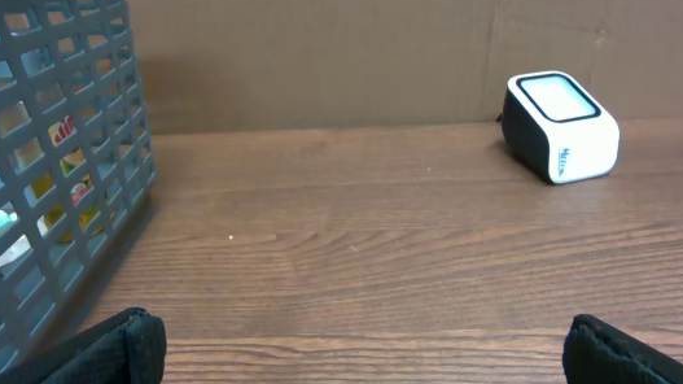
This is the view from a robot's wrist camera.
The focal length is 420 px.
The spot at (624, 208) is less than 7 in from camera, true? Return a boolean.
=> False
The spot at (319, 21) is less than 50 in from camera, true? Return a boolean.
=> True
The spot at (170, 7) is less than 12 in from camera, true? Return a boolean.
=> False
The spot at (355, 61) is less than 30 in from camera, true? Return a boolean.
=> True
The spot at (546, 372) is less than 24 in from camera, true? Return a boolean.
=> True
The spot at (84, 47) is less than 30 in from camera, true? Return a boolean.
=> True
